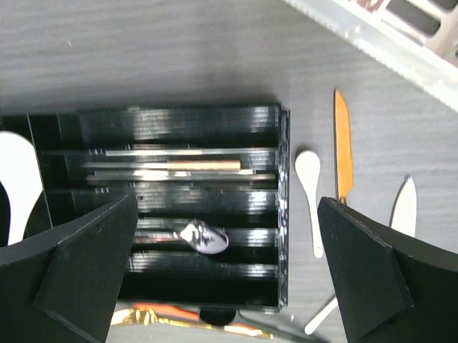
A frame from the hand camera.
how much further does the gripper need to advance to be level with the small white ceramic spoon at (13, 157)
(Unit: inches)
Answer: 5.1 inches
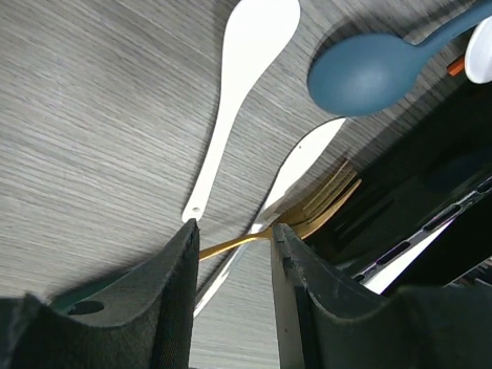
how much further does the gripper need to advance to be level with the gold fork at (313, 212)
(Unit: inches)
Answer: 1.7 inches
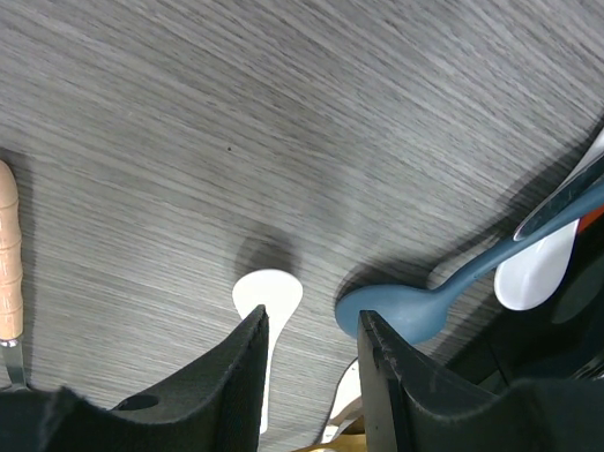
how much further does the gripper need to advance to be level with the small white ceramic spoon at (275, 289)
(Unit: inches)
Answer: 0.5 inches
